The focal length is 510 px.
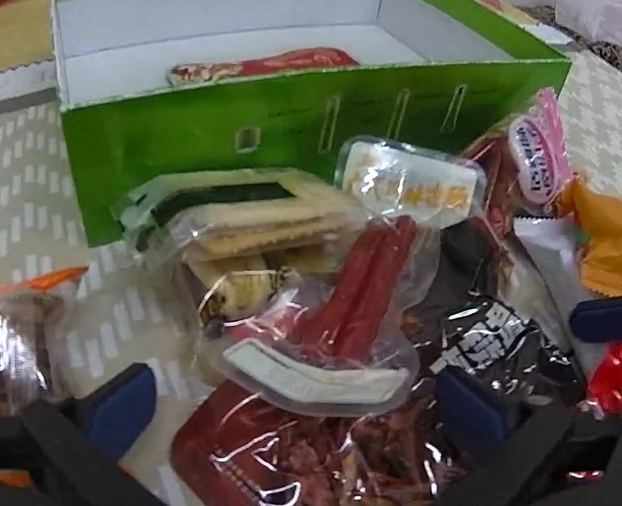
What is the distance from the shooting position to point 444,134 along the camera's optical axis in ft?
0.853

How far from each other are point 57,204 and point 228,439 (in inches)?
5.87

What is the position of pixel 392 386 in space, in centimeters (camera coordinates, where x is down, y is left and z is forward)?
(3.8, -2.3, 14.1)

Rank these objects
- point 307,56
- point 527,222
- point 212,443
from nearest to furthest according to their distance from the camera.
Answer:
point 212,443 → point 527,222 → point 307,56

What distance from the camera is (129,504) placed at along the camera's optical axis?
61 mm

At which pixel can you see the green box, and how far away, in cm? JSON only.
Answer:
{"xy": [313, 113], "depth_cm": 21.2}

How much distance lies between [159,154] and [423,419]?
137 mm

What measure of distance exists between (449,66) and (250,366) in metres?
0.165

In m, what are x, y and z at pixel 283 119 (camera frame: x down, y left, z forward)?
(-0.055, 0.011, 0.208)

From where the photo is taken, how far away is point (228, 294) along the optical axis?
168mm

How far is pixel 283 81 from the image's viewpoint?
0.193 metres

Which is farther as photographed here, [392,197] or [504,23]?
[504,23]

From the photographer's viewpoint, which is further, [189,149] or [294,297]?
[189,149]

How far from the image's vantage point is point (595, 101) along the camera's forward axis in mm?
400

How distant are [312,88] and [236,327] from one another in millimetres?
102

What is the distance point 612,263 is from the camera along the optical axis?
179 mm

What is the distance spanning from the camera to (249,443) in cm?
14.5

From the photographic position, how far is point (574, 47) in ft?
1.644
